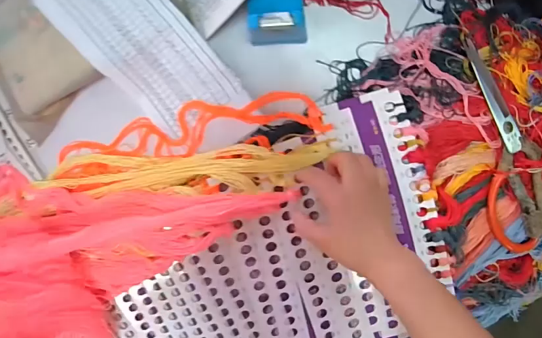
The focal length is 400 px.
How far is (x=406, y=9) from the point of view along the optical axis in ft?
1.281

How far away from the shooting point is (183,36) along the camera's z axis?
388 millimetres

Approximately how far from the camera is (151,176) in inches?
16.80

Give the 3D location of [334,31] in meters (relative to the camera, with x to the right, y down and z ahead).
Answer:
(0.068, -0.145, 0.403)

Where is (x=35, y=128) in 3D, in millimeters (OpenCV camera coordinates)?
(-277, -53, 419)

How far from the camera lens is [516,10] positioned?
367 mm

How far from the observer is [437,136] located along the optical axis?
0.373 meters

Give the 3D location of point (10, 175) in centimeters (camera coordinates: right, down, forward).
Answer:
(-32.6, 0.3, 43.0)

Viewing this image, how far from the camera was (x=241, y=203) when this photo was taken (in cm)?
39.5

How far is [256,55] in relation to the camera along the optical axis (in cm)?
40.7

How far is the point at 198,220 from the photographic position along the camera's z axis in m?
0.397

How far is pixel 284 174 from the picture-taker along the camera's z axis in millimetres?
401
